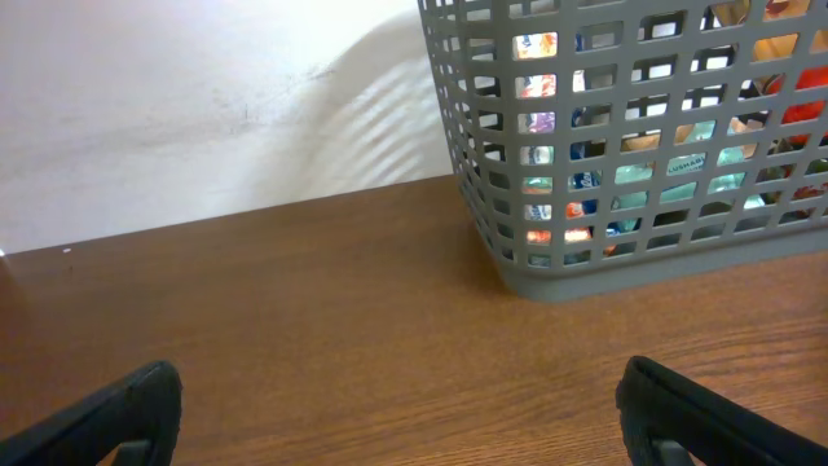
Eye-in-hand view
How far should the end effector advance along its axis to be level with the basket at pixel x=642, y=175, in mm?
210 mm.
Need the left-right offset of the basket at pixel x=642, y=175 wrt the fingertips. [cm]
Right 15.9 cm.
